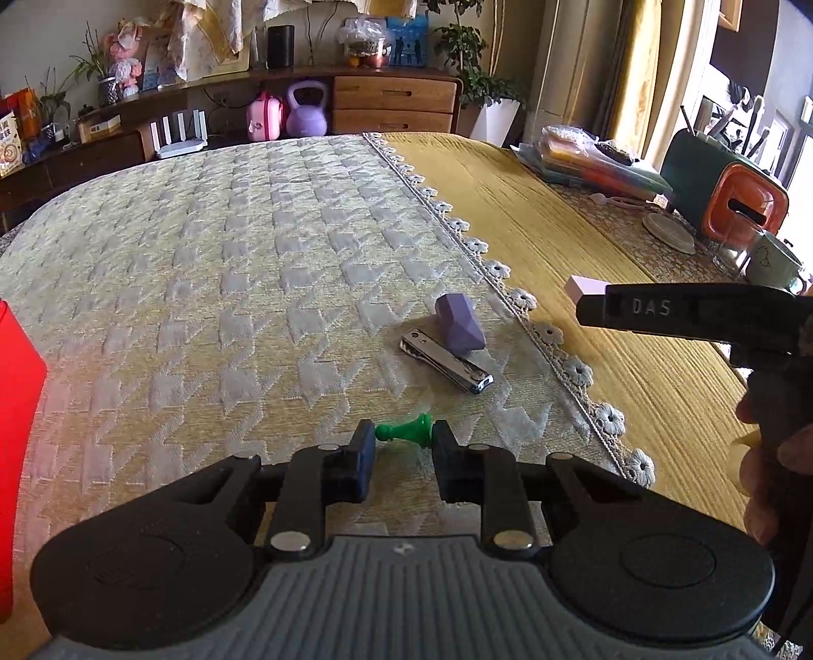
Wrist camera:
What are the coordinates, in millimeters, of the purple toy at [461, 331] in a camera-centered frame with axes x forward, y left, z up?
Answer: [209, -33, 4]
